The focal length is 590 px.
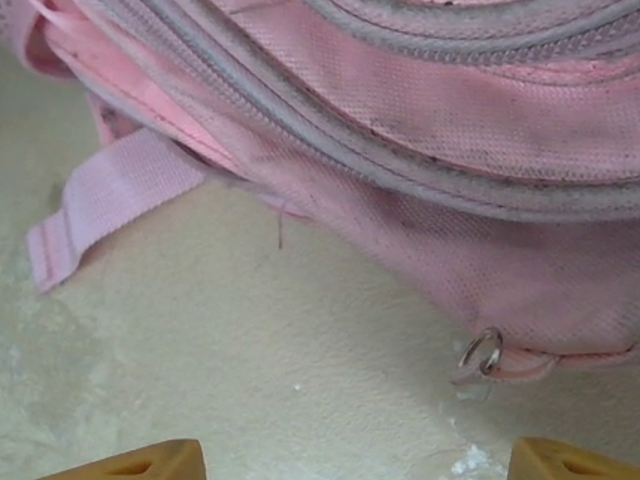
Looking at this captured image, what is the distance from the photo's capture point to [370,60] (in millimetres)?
109

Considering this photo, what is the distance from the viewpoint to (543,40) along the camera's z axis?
92mm

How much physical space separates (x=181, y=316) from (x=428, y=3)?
12.4cm

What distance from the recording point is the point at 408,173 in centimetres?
10.9

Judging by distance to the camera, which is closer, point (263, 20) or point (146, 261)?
point (263, 20)

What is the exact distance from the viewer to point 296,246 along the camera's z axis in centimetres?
16.8

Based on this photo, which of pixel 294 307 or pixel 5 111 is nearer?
pixel 294 307

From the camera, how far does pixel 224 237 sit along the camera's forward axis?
18.1cm

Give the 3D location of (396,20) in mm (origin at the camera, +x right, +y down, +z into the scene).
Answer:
(13, -37, 98)

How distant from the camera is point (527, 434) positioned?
0.430 ft

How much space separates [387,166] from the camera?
0.360 feet

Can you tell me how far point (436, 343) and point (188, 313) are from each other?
7.9 centimetres

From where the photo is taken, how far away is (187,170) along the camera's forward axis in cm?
18.8

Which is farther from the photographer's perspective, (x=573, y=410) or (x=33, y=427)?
(x=33, y=427)

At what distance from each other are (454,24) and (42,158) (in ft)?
0.600

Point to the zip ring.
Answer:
(481,355)

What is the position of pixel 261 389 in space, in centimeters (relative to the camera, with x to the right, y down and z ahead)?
(-1.6, 4.3, 16.7)

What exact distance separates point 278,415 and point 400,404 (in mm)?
37
